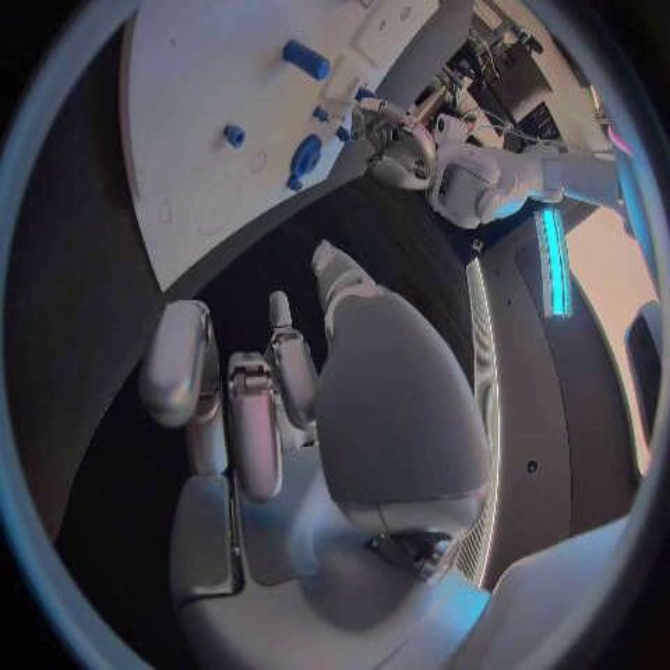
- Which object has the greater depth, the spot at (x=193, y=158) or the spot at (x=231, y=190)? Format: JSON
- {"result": "spot at (x=231, y=190)"}
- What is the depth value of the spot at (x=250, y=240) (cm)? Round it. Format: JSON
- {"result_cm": 32}
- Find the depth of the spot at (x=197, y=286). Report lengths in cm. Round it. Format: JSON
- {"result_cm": 25}
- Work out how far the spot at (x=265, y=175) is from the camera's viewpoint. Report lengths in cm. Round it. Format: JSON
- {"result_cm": 20}
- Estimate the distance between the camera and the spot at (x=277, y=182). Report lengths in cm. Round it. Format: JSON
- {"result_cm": 24}
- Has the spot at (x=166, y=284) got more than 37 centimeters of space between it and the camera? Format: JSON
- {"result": false}
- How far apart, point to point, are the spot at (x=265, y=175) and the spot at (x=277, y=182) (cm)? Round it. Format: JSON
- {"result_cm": 4}
